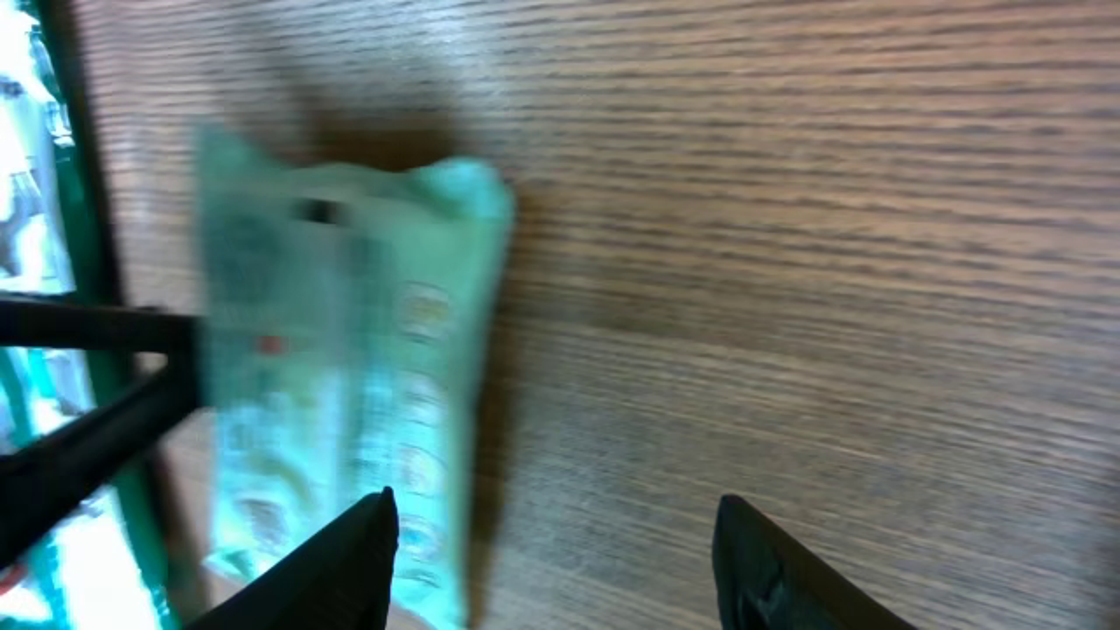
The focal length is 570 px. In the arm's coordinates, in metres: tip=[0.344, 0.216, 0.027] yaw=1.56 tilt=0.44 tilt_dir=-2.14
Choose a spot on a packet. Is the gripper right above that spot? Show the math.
Packet: at (356, 252)
Going straight down, the gripper lands at: (617, 436)
Gap right in the image ≈ -0.053 m
Gap up in the image ≈ 0.040 m
Image right, in the arm's axes = (cos(yaw), sin(yaw)) = (cos(1.56), sin(1.56)) = (0.011, 1.000)
Image up, in the arm's axes = (-sin(yaw), cos(yaw)) = (-1.000, 0.011)
Move = gap right · image right + gap up · image up = -0.053 · (0.011, 1.000) + 0.040 · (-1.000, 0.011) = (-0.041, -0.053) m
New position = tip + move = (0.344, 0.216) + (-0.041, -0.053) = (0.303, 0.163) m
Distance to move = √((-0.041)² + (-0.053)²) = 0.067 m
Lined up (within 0.02 m)? 0.067 ≥ 0.02, so no
